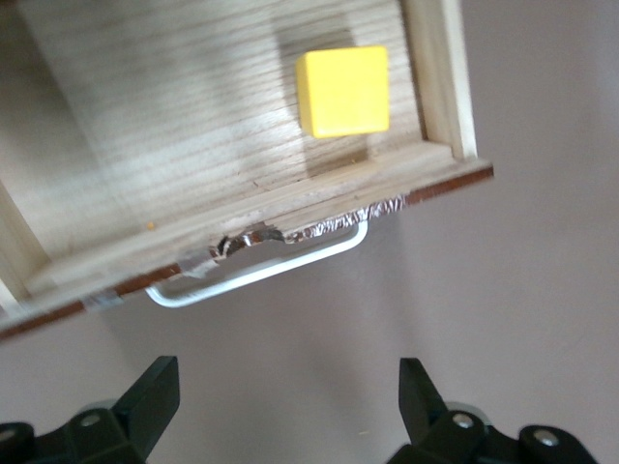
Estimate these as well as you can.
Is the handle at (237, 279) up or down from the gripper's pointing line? up
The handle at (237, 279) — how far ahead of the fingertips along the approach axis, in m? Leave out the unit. 0.11
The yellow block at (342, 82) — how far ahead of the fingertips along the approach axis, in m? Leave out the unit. 0.07
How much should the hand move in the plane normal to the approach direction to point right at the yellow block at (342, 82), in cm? right 3, up 15
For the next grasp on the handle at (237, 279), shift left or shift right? left
